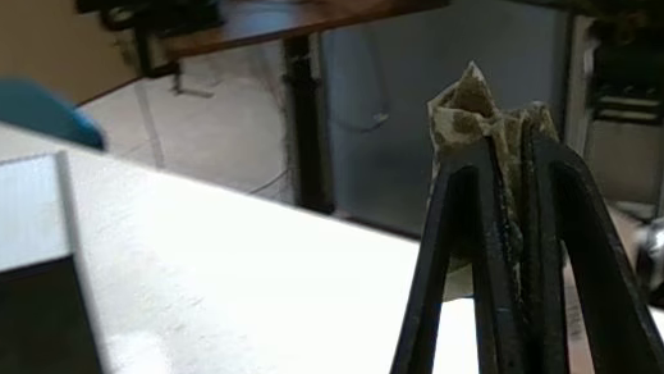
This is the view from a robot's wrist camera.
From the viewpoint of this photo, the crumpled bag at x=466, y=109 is 5.2 in away.
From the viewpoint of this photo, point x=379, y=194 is 78.7 in away.
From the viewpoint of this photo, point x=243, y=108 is 116.1 in away.
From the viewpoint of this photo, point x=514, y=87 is 65.6 in away.
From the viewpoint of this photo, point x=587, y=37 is 51.3 in away.
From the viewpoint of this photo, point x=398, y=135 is 74.4 in away.
